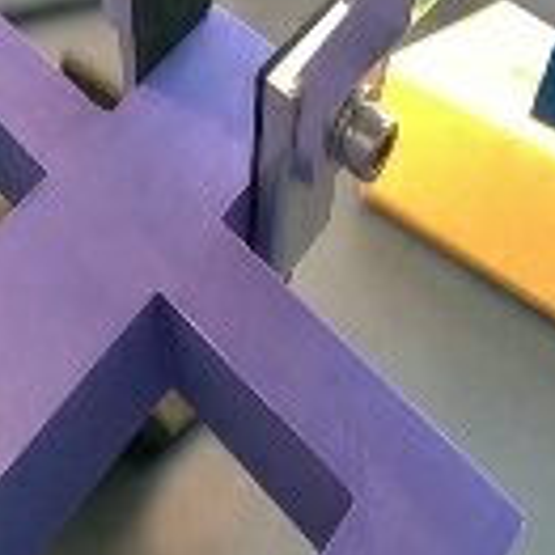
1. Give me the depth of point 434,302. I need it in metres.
0.301 m
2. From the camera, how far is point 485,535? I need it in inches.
4.1 in
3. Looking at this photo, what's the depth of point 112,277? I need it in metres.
0.124 m
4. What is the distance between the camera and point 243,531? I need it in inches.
7.6 in
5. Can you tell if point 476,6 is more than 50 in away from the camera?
nope
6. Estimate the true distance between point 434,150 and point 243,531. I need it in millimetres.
181 mm
